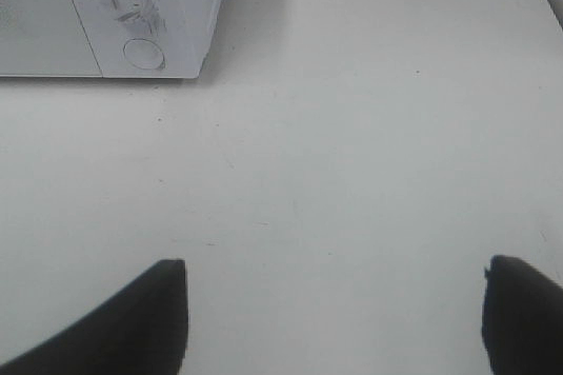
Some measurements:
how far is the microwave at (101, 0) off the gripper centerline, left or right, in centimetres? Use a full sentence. The off-center distance of the microwave at (101, 0) from the gripper centerline is 18.4cm to the left.
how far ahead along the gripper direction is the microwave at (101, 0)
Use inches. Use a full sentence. The microwave at (101, 0) lies ahead of the gripper tips, along the gripper axis, by 13.9in.
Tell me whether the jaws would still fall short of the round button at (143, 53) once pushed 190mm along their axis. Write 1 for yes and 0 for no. 1
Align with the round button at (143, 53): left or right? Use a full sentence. In the photo, the round button at (143, 53) is found to the left of the gripper.
